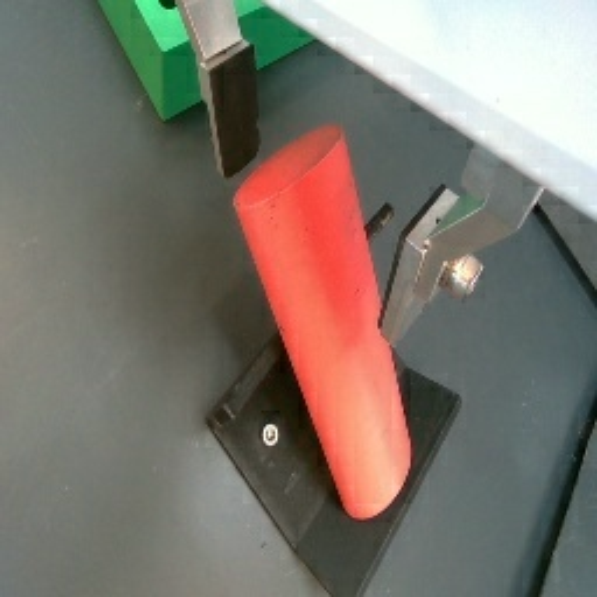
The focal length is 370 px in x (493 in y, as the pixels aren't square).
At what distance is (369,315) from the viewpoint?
161 mm

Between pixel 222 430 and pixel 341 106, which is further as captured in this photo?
pixel 341 106

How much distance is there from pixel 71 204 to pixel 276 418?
0.157m

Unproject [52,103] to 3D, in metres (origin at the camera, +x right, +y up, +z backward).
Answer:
(-0.149, 0.091, -0.225)

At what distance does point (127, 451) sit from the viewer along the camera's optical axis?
19.7 centimetres

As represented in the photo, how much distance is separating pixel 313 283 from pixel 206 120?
16.3cm

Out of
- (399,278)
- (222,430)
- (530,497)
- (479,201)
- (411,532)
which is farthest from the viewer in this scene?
(530,497)

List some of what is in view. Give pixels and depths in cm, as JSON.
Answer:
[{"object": "rod", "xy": [315, 304], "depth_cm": 14.5}]

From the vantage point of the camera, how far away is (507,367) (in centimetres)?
29.8

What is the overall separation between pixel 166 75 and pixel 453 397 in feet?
0.763

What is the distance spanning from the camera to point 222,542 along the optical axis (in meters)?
0.203

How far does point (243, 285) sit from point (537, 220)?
0.973 ft

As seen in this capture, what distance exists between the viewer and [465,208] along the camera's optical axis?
0.097 meters

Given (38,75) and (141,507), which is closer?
(141,507)

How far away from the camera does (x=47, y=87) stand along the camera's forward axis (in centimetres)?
22.6

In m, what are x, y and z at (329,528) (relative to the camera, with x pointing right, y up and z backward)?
(0.022, -0.099, -0.208)

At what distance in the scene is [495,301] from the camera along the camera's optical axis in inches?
12.20

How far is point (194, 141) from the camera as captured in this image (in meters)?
0.251
